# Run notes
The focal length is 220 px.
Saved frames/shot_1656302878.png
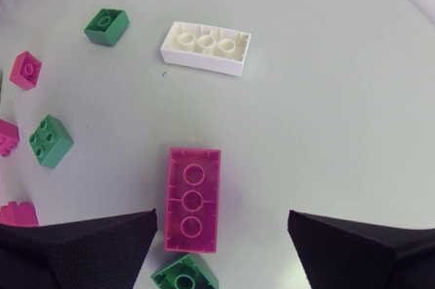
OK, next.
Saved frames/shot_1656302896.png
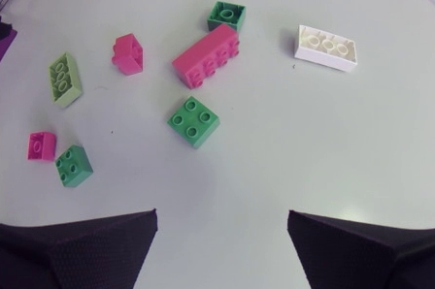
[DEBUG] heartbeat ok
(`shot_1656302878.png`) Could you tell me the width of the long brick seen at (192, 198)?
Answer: 3.1 cm
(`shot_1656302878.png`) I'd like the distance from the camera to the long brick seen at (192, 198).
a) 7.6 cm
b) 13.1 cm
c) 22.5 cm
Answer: b
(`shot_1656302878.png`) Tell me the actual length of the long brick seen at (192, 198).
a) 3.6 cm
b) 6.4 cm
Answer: b
